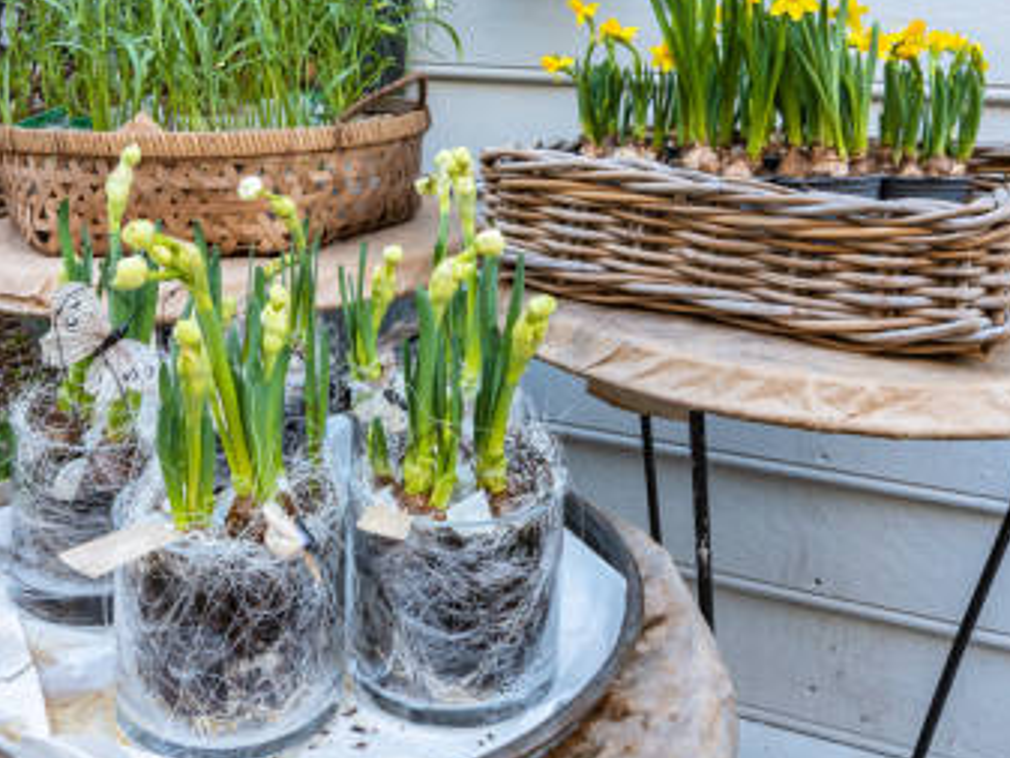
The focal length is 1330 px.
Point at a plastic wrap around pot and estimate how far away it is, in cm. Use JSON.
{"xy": [235, 624], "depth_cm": 70.0}
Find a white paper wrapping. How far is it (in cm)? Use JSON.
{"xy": [91, 747], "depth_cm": 73.6}
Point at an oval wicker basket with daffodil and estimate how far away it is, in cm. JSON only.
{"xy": [777, 154], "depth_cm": 107.6}
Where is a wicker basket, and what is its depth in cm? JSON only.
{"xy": [783, 250], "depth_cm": 92.9}
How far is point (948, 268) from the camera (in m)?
0.88
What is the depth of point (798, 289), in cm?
92.5
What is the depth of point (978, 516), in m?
1.43
